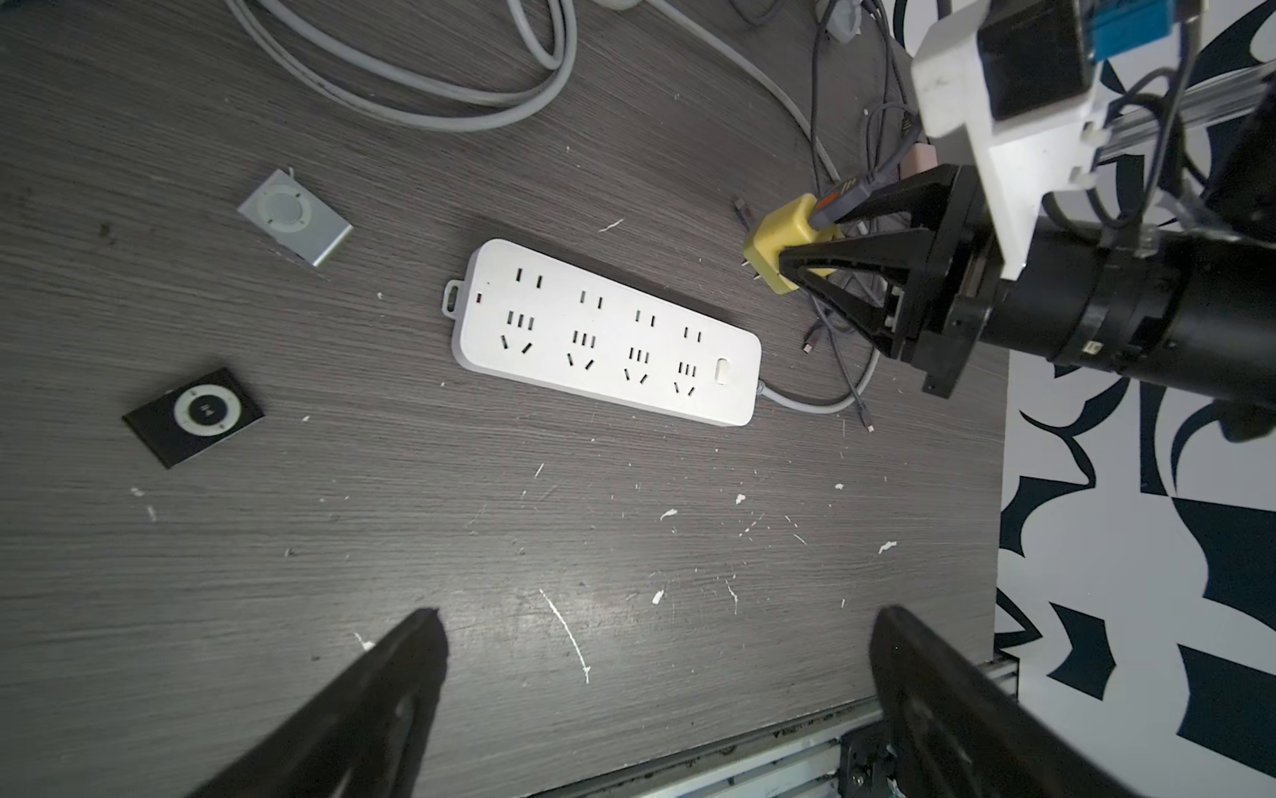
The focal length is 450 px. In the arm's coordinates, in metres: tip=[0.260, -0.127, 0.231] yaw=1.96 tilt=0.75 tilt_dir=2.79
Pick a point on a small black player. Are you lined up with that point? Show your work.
Small black player: at (193, 415)
Where the gripper would land, going straight down: (467, 490)
Offset right in the image ≈ -0.122 m
Offset up in the image ≈ 0.045 m
Image right, in the arm's axes = (cos(yaw), sin(yaw)) = (cos(1.96), sin(1.96)) = (-0.379, 0.925)
Image up, in the arm's axes = (-sin(yaw), cos(yaw)) = (-0.925, -0.379)
Move = offset right · image right + offset up · image up = -0.122 · (-0.379, 0.925) + 0.045 · (-0.925, -0.379) = (0.005, -0.130) m
Goal = tip + move = (0.260, -0.127) + (0.005, -0.130) = (0.265, -0.257) m
Distance to move = √(0.005² + (-0.130)²) = 0.130 m
Lined up (within 0.02 m)? 0.130 ≥ 0.02, so no
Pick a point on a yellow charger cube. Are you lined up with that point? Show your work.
Yellow charger cube: at (783, 243)
Where the gripper would land, going straight down: (467, 490)
Offset right in the image ≈ 0.141 m
Offset up in the image ≈ 0.133 m
Image right, in the arm's axes = (cos(yaw), sin(yaw)) = (cos(1.96), sin(1.96)) = (-0.379, 0.925)
Image up, in the arm's axes = (-sin(yaw), cos(yaw)) = (-0.925, -0.379)
Move = offset right · image right + offset up · image up = 0.141 · (-0.379, 0.925) + 0.133 · (-0.925, -0.379) = (-0.176, 0.080) m
Goal = tip + move = (0.260, -0.127) + (-0.176, 0.080) = (0.084, -0.047) m
Distance to move = √((-0.176)² + 0.080²) = 0.193 m
Lined up (within 0.02 m)? 0.193 ≥ 0.02, so no
